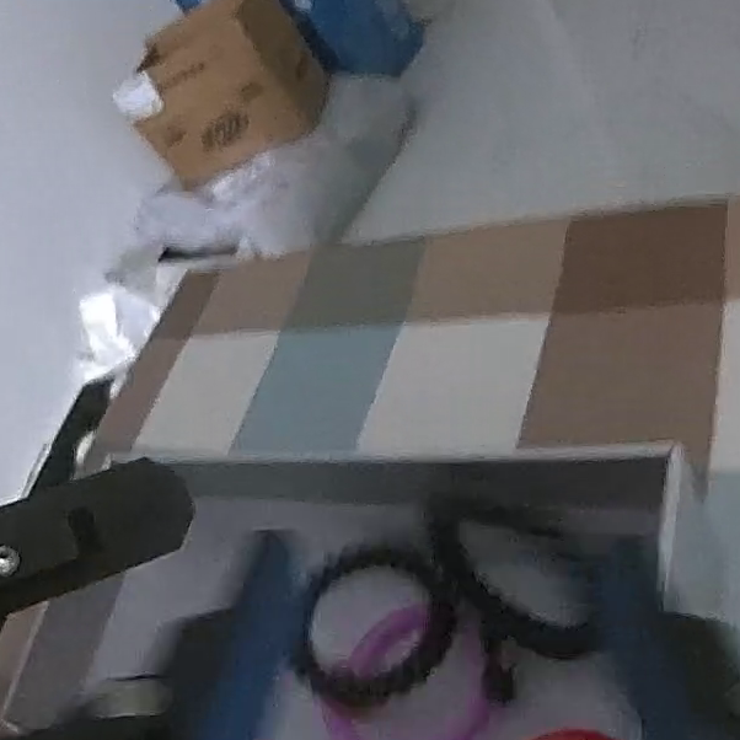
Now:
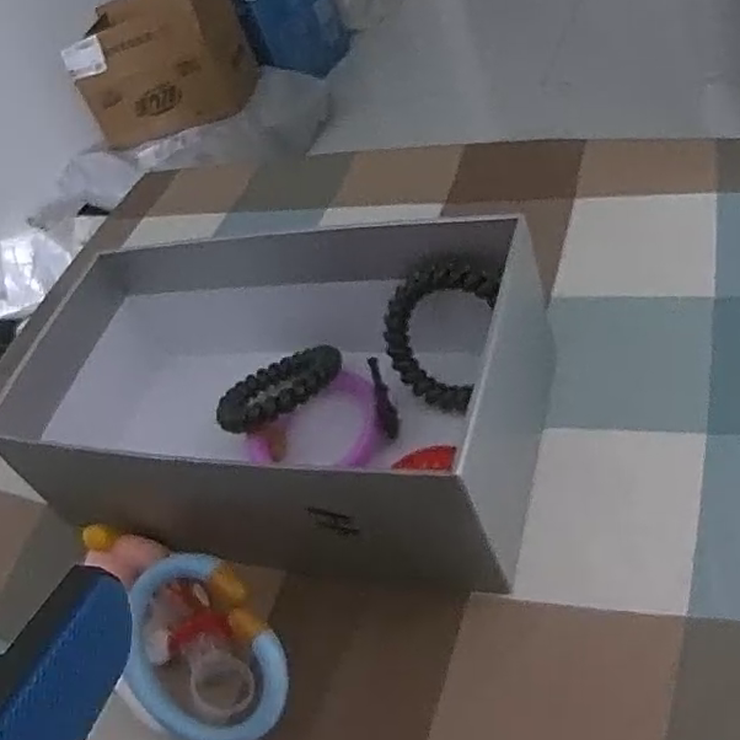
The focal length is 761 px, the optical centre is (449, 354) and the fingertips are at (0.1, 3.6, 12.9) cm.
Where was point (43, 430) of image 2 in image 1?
[85, 677]
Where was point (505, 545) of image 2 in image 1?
out of view
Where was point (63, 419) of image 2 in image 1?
[107, 652]
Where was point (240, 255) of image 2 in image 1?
[293, 475]
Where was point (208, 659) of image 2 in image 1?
out of view
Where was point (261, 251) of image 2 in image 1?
[320, 474]
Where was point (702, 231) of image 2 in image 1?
out of view
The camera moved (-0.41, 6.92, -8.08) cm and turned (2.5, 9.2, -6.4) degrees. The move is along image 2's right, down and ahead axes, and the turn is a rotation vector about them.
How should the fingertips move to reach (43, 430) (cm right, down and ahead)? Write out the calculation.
Same point in image 1: (85, 677)
Lens distortion: too large to triangulate
Depth by eye ≈ 25.4 cm
Right of the camera ≈ -15.1 cm
Down from the camera ≈ 2.8 cm
From the fingertips = (right, down, depth) − fingertips = (-15.1, 2.8, 25.4) − (0.1, 3.6, 12.9) = (-15.2, -0.8, 12.5) cm
Between the fingers? no
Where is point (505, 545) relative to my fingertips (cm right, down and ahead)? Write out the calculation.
Same point in image 1: out of view, so can't triangulate
Depth by eye ≈ 20.2 cm
Right of the camera = (x − centre x) × depth / focal length = (505 − 449) × 20.2 / 761 = 1.5 cm
Down from the camera = (y − centre y) × depth / focal length = (545 − 354) × 20.2 / 761 = 5.1 cm
From the fingertips = (right, down, depth) − fingertips = (1.5, 5.1, 20.2) − (0.1, 3.6, 12.9) = (1.4, 1.5, 7.3) cm
Between the fingers? no
